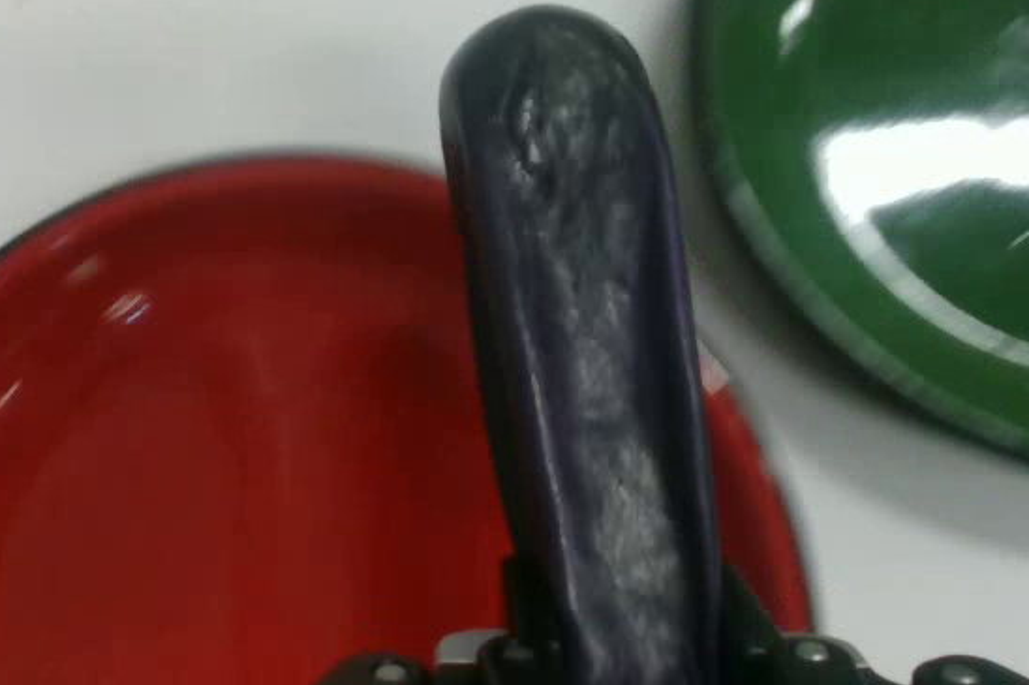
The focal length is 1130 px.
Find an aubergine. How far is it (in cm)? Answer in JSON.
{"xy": [588, 395], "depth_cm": 16.1}
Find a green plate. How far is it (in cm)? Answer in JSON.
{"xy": [879, 190], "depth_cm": 29.9}
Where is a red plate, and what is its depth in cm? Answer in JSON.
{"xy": [166, 528], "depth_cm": 30.6}
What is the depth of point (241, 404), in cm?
30.9
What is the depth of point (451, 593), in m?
0.296
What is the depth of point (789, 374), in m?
0.300
